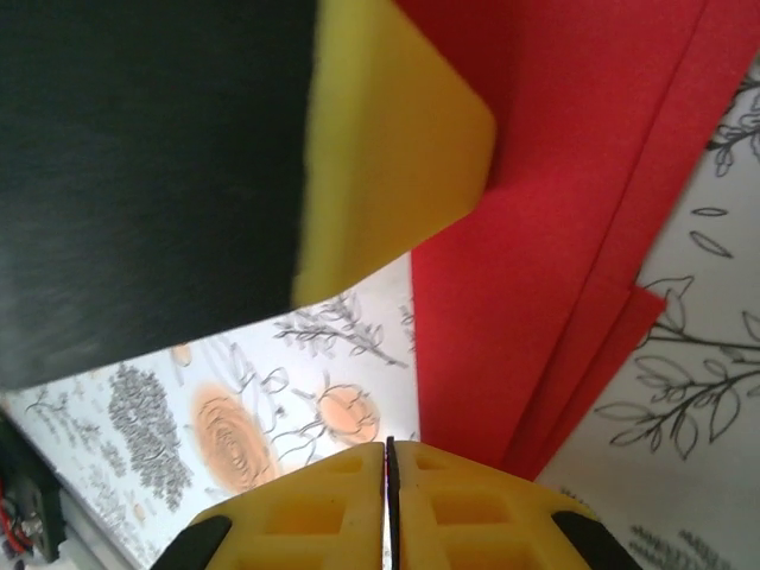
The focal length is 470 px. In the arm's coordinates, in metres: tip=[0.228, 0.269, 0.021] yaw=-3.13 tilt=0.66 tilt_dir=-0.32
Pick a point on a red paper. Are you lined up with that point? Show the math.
Red paper: pixel (721, 48)
Where the gripper would land if it went straight down: (418, 436)
Error right in the image ≈ 0.045 m
Error up in the image ≈ 0.071 m
Image right, in the arm's axes = (cos(yaw), sin(yaw)) = (cos(-3.13), sin(-3.13)) = (-1.000, -0.012)
Image up, in the arm's axes = (-sin(yaw), cos(yaw)) = (0.012, -1.000)
Move = error right × image right + error up × image up = 0.045 × (-1.000, -0.012) + 0.071 × (0.012, -1.000) = (-0.044, -0.072) m
Goal = tip + move = (0.228, 0.269) + (-0.044, -0.072) = (0.184, 0.197) m
Distance to move = √((-0.044)² + (-0.072)²) = 0.084 m
Lined up (within 0.02 m)? 0.084 ≥ 0.02, so no
